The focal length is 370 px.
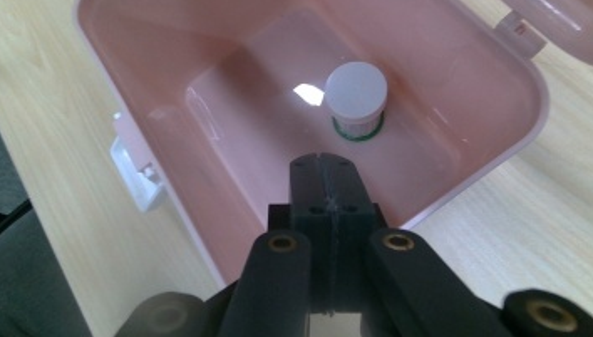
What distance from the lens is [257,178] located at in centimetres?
29.2

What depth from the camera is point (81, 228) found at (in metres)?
0.315

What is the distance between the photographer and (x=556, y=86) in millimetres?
267

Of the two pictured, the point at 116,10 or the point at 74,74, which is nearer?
the point at 116,10

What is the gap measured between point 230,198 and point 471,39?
19.7 centimetres

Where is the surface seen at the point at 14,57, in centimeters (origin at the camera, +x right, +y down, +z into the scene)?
(-30.5, -12.0, 38.1)

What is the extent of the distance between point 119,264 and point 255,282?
0.925 feet

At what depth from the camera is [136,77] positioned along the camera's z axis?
26.4cm

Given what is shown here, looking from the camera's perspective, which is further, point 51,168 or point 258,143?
point 51,168

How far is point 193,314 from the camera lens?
0.058 metres

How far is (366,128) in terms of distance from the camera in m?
0.263

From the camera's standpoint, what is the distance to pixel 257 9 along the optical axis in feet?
0.990

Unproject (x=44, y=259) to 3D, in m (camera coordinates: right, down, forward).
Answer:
(-0.280, 0.101, 0.396)

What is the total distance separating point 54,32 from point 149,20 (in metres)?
0.212

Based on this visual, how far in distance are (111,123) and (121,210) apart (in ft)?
0.280

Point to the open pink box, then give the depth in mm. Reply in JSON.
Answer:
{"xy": [185, 54], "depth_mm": 288}

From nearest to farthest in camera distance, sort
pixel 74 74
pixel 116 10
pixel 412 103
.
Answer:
pixel 116 10 < pixel 412 103 < pixel 74 74

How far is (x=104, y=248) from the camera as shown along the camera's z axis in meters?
0.306

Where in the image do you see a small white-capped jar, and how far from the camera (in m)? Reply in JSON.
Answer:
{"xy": [357, 94], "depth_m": 0.236}
